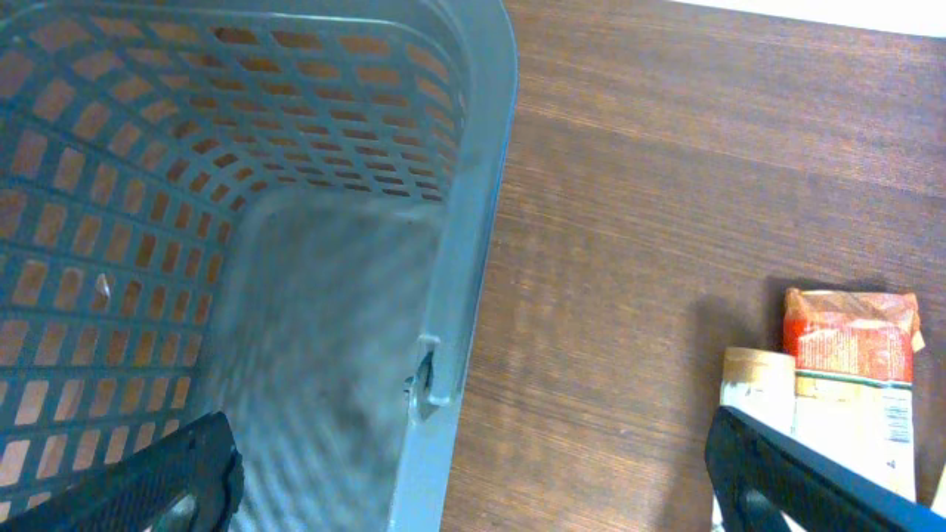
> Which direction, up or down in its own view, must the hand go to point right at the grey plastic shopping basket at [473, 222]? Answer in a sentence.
From the wrist cam's viewpoint, getting the tool on the grey plastic shopping basket at [473, 222] means going up.
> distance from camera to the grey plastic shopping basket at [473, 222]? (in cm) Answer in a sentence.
The camera sees the grey plastic shopping basket at [473, 222] at a depth of 14.9 cm.
